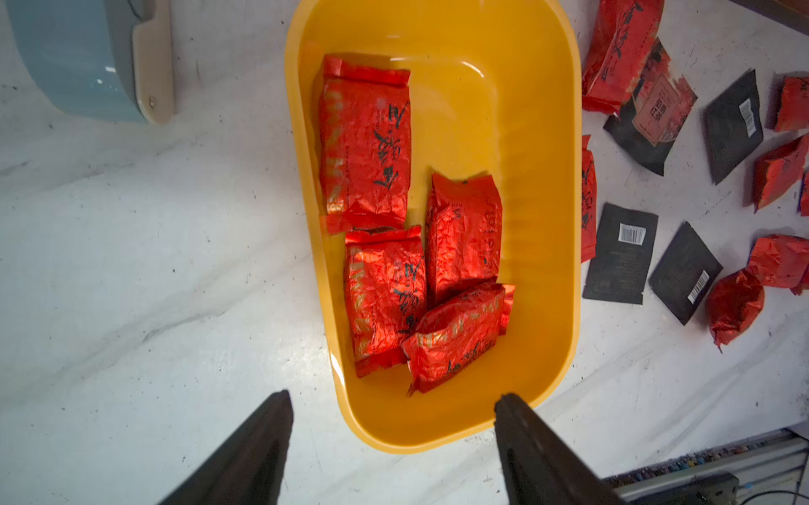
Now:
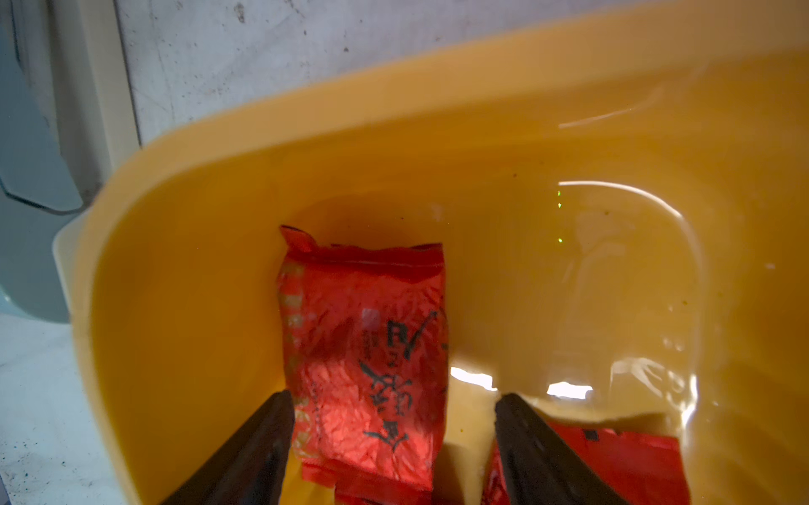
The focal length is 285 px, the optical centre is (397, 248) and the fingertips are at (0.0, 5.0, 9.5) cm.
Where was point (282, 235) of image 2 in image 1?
[325, 63]
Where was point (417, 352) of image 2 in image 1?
[401, 123]
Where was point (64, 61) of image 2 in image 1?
out of view
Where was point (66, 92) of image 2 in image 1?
out of view
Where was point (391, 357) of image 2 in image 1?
[389, 127]
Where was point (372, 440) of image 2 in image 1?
[377, 183]
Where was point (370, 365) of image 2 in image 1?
[379, 133]
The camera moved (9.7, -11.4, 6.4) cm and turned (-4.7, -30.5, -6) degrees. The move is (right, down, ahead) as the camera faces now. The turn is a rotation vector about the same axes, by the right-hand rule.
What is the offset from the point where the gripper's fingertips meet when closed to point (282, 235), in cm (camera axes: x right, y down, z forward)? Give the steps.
In image 1: (325, 63)
Lens distortion: small
With the camera's turn undone = (325, 63) rotated by (4.7, 30.5, 6) degrees = (504, 23)
Parallax in x = 504 - 282 = 222 px
Pixels from centre = 504 - 397 = 107 px
Depth = (focal length × move right - pixels from centre × move ahead) / parallax = (285 × 9.7 - 107 × 6.4) / 222 = (2764.5 - 684.8) / 222 = 2079.7 / 222 = 9.4 cm
Right of the camera = (x - centre x) × depth / focal length = (282 - 397) × 9.4 / 285 = -3.8 cm
Down from the camera = (y - centre y) × depth / focal length = (235 - 248) × 9.4 / 285 = -0.4 cm
From the fingertips = (right, down, depth) - fingertips = (-3.8, -0.4, 9.4) - (0.0, 5.0, 9.5) = (-3.8, -5.4, -0.1) cm
Between the fingers? no
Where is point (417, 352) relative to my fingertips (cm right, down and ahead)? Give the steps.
In image 1: (401, 123)
Lens distortion: small, but non-square pixels can throw off triangulation
Depth ≈ 8.6 cm
Right of the camera ≈ 0.6 cm
Down from the camera ≈ 2.9 cm
From the fingertips = (right, down, depth) - fingertips = (0.6, 2.9, 8.6) - (0.0, 5.0, 9.5) = (0.6, -2.1, -0.9) cm
Between the fingers? no
